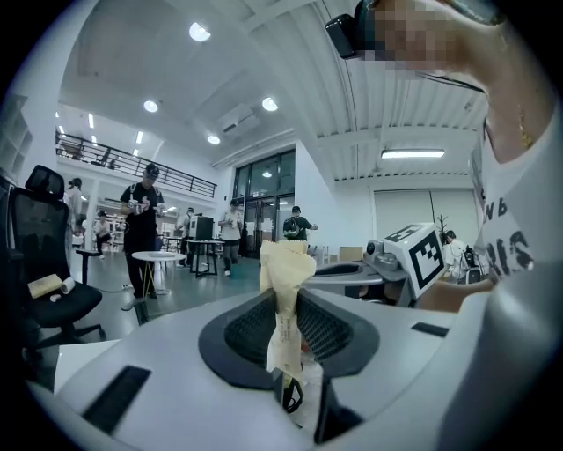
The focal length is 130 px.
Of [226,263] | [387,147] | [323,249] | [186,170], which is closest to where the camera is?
[387,147]

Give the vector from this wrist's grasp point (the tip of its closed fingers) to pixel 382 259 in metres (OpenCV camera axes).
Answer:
(0.121, -0.007, 0.036)

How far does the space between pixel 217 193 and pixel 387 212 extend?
7225mm

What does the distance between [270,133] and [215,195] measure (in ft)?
13.440

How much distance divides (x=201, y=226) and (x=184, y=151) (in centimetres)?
555.2

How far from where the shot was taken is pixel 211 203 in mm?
6283

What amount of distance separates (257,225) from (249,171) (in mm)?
2725

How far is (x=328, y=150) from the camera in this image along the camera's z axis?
93.53 inches

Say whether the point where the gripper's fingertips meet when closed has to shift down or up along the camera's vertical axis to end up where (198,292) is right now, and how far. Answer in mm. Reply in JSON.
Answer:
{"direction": "down", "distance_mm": 985}

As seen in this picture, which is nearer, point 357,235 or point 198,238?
point 198,238

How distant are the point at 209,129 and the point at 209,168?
2163 mm

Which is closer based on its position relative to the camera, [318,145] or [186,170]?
[318,145]

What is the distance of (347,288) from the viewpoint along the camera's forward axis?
134 mm

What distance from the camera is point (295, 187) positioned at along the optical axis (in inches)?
173.24

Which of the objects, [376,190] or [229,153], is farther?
[229,153]

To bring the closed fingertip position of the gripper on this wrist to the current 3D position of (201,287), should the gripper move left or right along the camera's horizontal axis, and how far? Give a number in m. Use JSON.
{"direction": "left", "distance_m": 1.342}

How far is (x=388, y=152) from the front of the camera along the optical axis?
5.508 ft

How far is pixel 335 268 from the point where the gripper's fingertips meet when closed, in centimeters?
10.7

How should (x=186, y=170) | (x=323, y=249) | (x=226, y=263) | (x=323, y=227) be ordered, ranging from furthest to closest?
(x=186, y=170) → (x=323, y=227) → (x=323, y=249) → (x=226, y=263)

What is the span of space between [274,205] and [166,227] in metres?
6.221

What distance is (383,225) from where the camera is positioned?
3105 millimetres

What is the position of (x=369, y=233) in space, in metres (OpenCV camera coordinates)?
(2.368, 0.271, 3.214)

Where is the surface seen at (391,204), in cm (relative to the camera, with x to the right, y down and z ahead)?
(301.9, -52.8, 303.9)

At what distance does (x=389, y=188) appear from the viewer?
3.032 metres

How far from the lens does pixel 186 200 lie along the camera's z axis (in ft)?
17.170

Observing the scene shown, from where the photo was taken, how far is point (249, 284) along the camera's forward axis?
2334mm

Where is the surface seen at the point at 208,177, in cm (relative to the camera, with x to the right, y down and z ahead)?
(-390.3, -246.6, 631.1)
